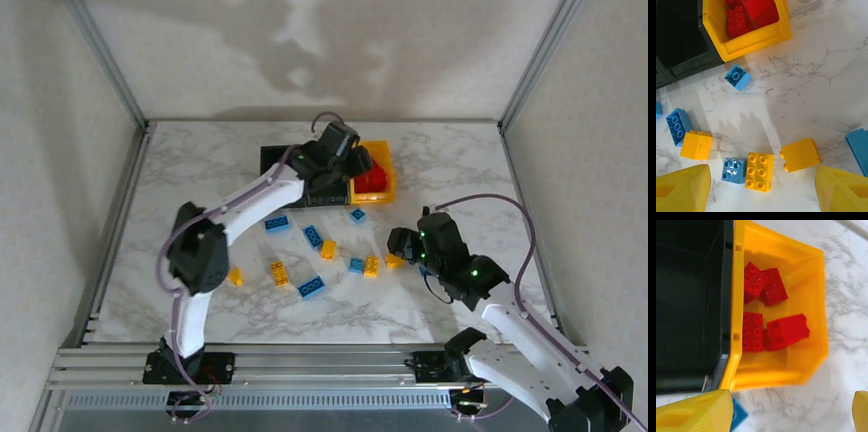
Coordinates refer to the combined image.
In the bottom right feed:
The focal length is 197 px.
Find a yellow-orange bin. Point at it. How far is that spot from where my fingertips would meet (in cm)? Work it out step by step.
Where the fingertips would meet: at (792, 401), depth: about 9.5 cm
Yellow-orange bin: at (807, 285), depth: about 27.1 cm
Forward = object depth - fingertip depth = 27.1 - 9.5 = 17.6 cm
Right of the fingertips: about 2.1 cm
Down from the fingertips: about -10.4 cm
Straight-line distance = sqrt(forward^2 + right^2 + down^2) = sqrt(17.6^2 + 2.1^2 + (-10.4)^2) = 20.6 cm
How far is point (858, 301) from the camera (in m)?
0.413
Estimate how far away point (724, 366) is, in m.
0.189
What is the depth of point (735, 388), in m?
0.221
